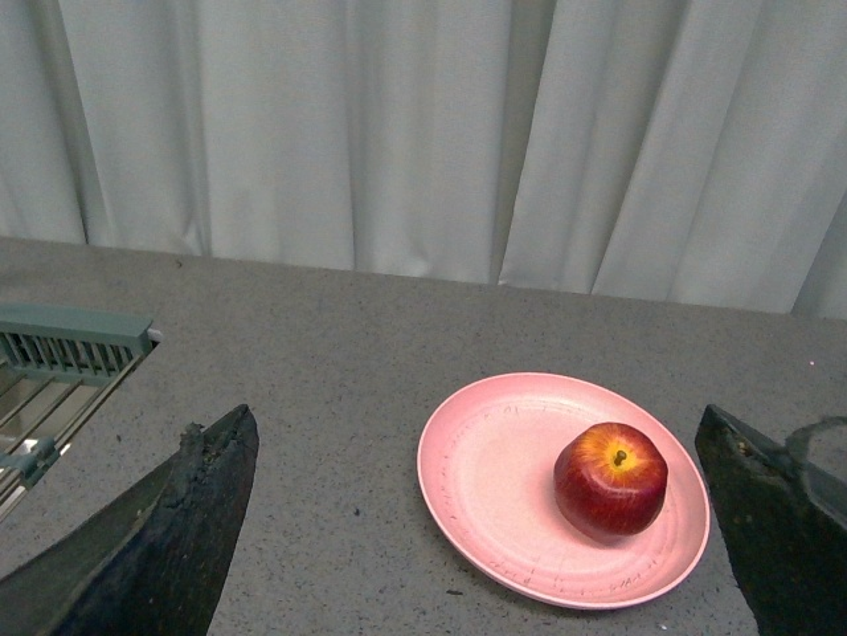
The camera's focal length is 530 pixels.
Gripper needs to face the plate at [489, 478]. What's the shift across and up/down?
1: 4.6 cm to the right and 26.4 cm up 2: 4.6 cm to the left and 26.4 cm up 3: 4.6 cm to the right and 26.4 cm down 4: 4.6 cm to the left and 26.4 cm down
3: 4.6 cm to the right and 26.4 cm down
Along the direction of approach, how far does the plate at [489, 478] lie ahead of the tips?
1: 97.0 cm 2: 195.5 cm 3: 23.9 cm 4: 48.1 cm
3: 23.9 cm
